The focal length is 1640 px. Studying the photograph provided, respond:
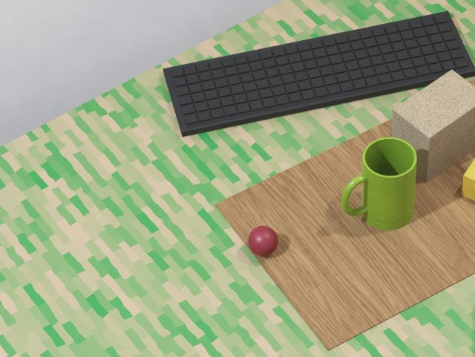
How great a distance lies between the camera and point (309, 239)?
2183mm

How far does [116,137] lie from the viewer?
7.619 feet

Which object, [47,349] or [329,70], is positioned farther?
[329,70]

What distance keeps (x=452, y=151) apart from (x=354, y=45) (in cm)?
25.7

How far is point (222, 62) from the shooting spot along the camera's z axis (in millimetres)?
2388

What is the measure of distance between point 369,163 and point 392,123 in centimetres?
8.5

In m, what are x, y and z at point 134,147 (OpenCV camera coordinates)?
(-0.145, -0.043, 2.309)

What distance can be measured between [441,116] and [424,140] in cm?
4.2

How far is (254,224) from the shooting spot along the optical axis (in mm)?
2205

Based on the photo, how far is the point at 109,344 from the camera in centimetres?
209.0

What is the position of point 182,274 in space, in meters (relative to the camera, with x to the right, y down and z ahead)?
(-0.073, 0.126, 2.158)

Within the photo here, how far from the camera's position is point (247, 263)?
2.165 meters

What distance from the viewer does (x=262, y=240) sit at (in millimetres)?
2140

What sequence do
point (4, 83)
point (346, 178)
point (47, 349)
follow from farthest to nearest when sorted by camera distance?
1. point (4, 83)
2. point (346, 178)
3. point (47, 349)

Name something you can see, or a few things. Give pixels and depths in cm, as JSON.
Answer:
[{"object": "box", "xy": [438, 123], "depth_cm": 218.4}, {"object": "mug", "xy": [385, 184], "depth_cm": 211.7}]

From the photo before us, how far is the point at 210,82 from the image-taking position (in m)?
2.362

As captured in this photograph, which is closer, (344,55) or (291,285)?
(291,285)

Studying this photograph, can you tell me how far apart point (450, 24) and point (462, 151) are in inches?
9.93
